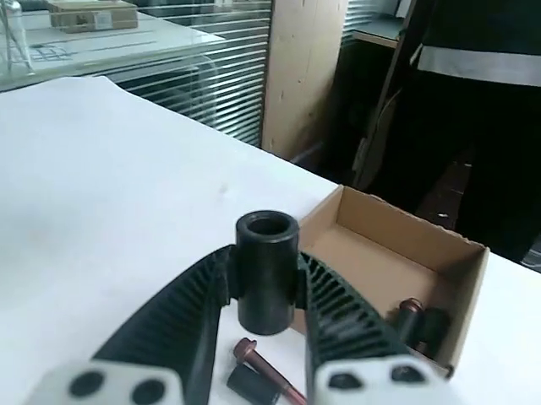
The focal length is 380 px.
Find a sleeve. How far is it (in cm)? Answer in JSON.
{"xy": [266, 254], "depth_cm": 12.0}
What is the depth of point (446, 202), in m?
1.171
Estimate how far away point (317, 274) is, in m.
0.121
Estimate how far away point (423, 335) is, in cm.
30.2
